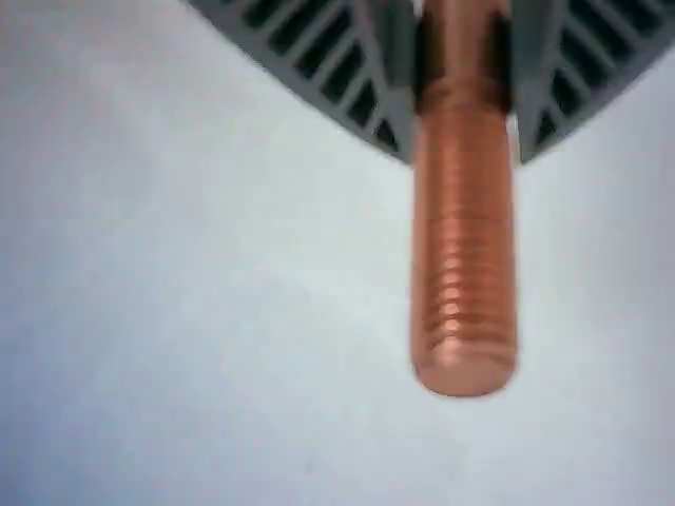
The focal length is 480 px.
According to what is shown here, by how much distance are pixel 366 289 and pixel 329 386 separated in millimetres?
53

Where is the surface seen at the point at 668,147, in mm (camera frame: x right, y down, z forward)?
(115, -37, 165)

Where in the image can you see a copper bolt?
(464, 274)

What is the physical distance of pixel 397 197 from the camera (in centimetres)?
18.5

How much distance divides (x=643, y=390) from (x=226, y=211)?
18.8cm

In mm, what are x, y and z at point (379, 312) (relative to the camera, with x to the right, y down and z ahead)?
(18, 26, 204)

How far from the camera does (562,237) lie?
0.181 meters

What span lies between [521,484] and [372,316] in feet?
0.353

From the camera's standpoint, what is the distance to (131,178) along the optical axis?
0.654ft

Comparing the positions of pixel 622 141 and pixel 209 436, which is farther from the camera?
pixel 209 436

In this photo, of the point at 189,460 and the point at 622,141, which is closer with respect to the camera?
the point at 622,141

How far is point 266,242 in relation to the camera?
20.0 cm

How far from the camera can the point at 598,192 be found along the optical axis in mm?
174

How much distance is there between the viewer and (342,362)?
21.5 cm

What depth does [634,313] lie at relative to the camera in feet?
0.611

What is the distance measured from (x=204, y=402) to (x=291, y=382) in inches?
1.87

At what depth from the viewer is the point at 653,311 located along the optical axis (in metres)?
0.185
